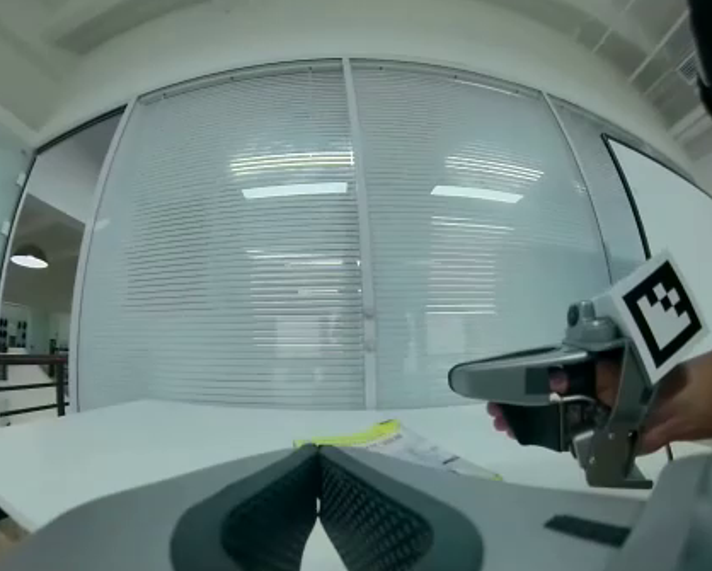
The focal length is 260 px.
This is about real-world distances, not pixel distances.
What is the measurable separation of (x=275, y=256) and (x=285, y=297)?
13.6 centimetres

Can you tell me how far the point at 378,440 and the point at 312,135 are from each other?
0.986 m

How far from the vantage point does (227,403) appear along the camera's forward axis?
641 mm

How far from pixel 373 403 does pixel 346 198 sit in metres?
0.642

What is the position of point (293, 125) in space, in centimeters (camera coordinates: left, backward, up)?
(21.9, -90.6, 62.6)

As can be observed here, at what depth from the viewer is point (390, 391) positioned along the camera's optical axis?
0.708 metres

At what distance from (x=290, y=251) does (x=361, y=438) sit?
22.68 inches

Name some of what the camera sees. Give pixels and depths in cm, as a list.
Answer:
- book [367, 435]: 39.8 cm

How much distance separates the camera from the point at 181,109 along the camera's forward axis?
2.945 feet

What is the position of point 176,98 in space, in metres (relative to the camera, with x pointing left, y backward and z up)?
(0.805, -0.918, 0.936)

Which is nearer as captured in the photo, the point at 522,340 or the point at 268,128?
the point at 522,340

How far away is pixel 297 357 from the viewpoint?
27.66 inches

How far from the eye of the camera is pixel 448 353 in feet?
2.462

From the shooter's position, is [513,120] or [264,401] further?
[513,120]

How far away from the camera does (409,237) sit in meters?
0.822

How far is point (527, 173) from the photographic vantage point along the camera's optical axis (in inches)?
37.18

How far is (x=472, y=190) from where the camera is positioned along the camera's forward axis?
2.924ft

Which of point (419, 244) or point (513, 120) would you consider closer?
point (419, 244)
